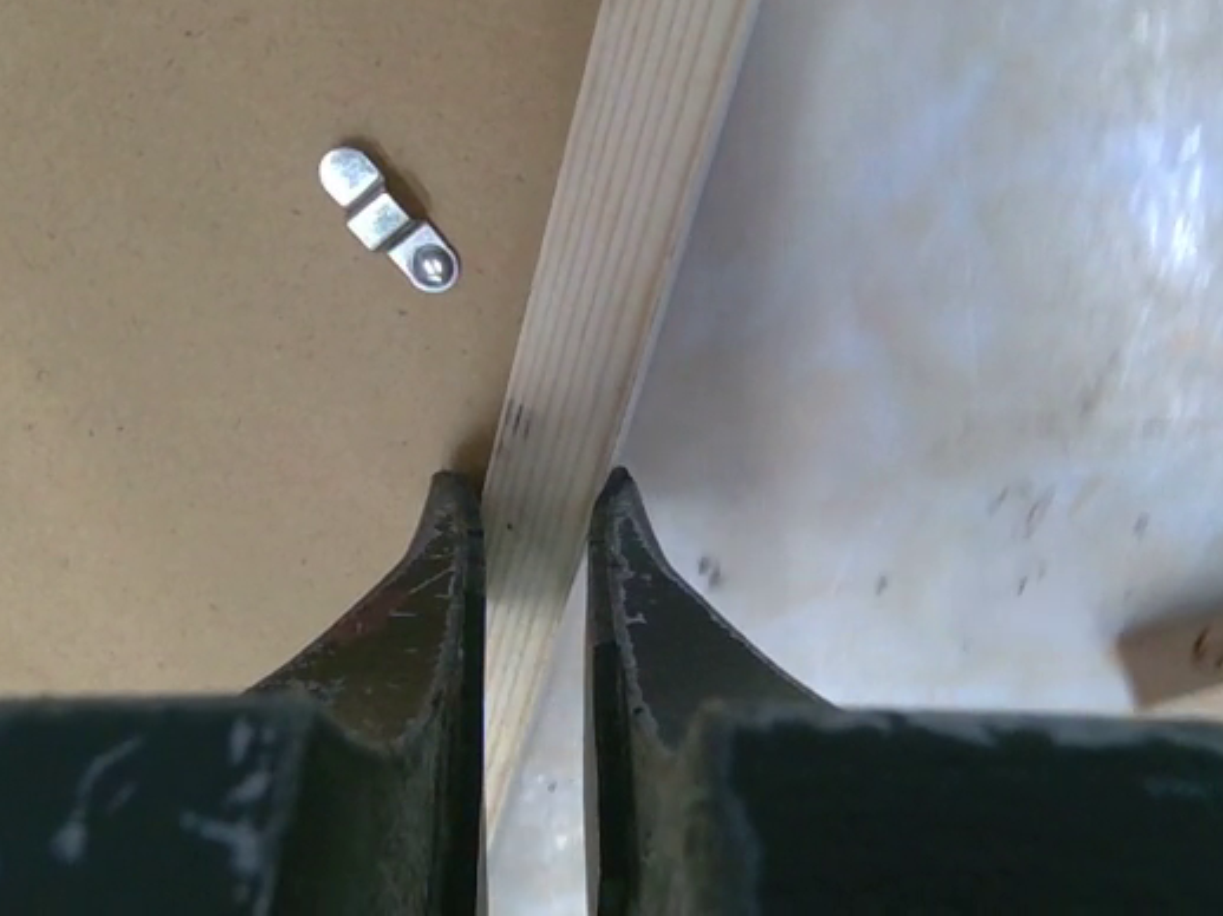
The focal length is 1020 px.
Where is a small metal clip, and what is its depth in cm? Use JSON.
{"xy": [390, 232], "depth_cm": 14.2}
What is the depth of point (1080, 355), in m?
0.130
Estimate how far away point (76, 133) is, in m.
0.148
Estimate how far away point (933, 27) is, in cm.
11.8
